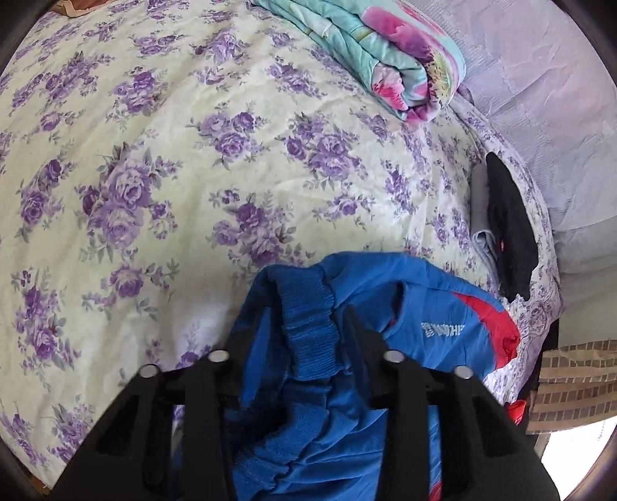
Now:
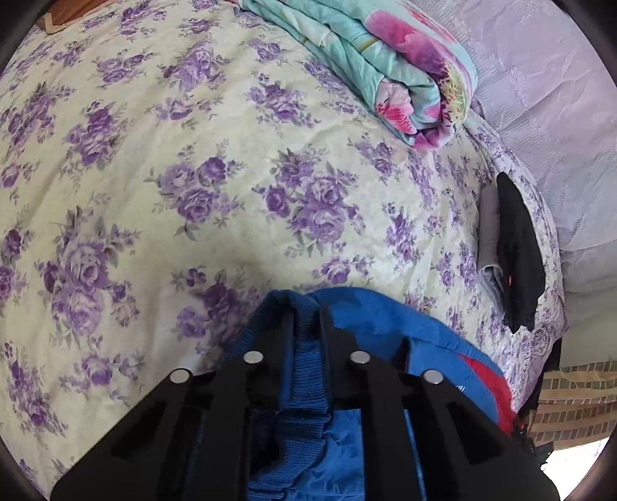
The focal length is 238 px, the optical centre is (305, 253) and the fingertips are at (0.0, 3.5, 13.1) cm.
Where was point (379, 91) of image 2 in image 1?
[374, 73]
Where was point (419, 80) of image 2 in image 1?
[408, 64]
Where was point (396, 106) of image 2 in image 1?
[389, 86]
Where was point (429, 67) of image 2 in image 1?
[417, 53]
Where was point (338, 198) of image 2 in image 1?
[344, 150]
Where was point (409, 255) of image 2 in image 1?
[406, 206]
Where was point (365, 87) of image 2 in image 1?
[363, 70]
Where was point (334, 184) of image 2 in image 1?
[340, 140]
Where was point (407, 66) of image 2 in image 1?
[397, 53]
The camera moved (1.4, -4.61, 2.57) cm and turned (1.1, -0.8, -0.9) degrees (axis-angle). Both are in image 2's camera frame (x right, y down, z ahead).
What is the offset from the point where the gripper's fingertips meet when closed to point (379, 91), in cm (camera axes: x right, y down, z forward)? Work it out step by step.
Same point in image 1: (374, 73)
Lens distortion: too large to triangulate
Estimated depth ≈ 19.9 cm
Right of the camera ≈ 7.8 cm
Down from the camera ≈ -17.2 cm
From the fingertips = (right, down, depth) - fingertips = (7.8, -17.2, 19.9) - (0.0, 3.5, 13.1) = (7.8, -20.7, 6.8) cm
Between the fingers? no
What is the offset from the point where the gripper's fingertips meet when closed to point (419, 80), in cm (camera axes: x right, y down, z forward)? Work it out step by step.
Same point in image 1: (408, 64)
Lens distortion: too large to triangulate
Estimated depth ≈ 17.7 cm
Right of the camera ≈ 11.9 cm
Down from the camera ≈ -18.1 cm
From the fingertips = (right, down, depth) - fingertips = (11.9, -18.1, 17.7) - (0.0, 3.5, 13.1) = (11.9, -21.6, 4.6) cm
Between the fingers? no
